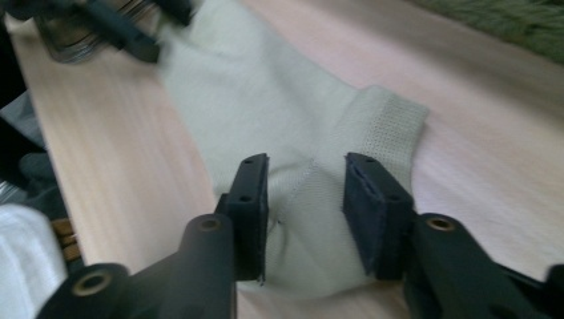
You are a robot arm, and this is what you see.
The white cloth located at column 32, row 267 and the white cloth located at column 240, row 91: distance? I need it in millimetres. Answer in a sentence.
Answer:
My estimate is 179 mm.
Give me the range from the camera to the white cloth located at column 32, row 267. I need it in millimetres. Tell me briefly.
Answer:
Estimated at 187 mm.
